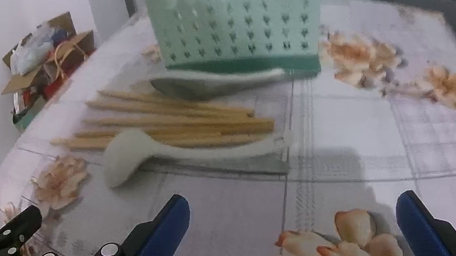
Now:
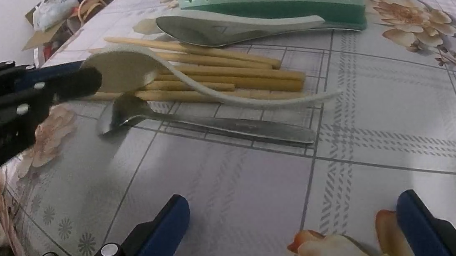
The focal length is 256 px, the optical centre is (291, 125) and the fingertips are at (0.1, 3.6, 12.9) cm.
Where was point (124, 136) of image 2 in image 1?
[135, 178]
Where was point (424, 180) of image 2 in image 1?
[371, 187]
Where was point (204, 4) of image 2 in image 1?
[186, 62]
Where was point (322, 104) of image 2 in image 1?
[288, 140]
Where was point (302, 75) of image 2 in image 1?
[271, 119]
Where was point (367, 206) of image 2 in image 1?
[328, 210]
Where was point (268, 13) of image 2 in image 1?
[240, 69]
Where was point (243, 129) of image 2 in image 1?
[230, 165]
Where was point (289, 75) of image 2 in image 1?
[262, 120]
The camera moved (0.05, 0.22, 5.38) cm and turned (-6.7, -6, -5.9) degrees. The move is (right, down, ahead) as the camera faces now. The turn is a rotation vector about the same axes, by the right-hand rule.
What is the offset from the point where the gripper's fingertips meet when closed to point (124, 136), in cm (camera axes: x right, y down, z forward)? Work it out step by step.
In image 1: (135, 178)
Lens distortion: large, but it has little effect on this depth
Corrected for the turn = (135, 178) rotated by (6.7, 6, 5.9) degrees = (169, 132)
Parallax in x = 169 − 124 = 45 px
Pixels from centre = 169 − 291 = -122 px
Depth = (focal length × move right − pixels from centre × move ahead) ÷ parallax = (256 × 0.05 − (-122) × 5.38) ÷ 45 = (12.8 − (-656.36)) ÷ 45 = 669.16 ÷ 45 = 14.9 cm
Right of the camera ≈ -11.4 cm
Down from the camera ≈ 0.8 cm
From the fingertips = (right, down, depth) − fingertips = (-11.4, 0.8, 14.9) − (0.1, 3.6, 12.9) = (-11.5, -2.8, 2.0) cm
Between the fingers? no
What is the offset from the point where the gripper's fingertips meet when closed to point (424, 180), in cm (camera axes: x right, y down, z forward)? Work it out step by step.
In image 1: (371, 187)
Lens distortion: too large to triangulate
Estimated depth ≈ 12.3 cm
Right of the camera ≈ 7.2 cm
Down from the camera ≈ 3.0 cm
From the fingertips = (right, down, depth) − fingertips = (7.2, 3.0, 12.3) − (0.1, 3.6, 12.9) = (7.1, -0.6, -0.6) cm
Between the fingers? no
